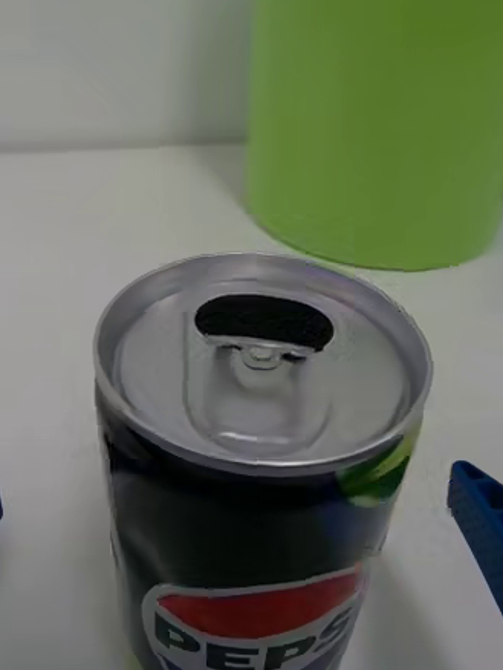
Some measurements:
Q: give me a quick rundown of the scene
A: A dark Pepsi can stands upright on a white surface, close to the camera. Behind it is a smooth lime green cylindrical object near a pale wall. Blue parts, likely gripper fingers, poke in at the left and right edges.
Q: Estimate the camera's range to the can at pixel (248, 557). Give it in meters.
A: 0.086 meters
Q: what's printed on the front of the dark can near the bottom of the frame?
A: It has a Pepsi logo with a red band above the dark lettering, outlined in a light color.
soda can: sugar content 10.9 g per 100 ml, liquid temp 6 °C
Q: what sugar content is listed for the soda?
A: 10.9 g per 100 ml
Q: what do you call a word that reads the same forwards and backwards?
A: It's called a palindrome.
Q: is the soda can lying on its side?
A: No, it's upright.
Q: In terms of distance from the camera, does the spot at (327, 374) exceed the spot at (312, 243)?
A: nope
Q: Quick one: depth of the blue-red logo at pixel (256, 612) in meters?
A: 0.095 meters
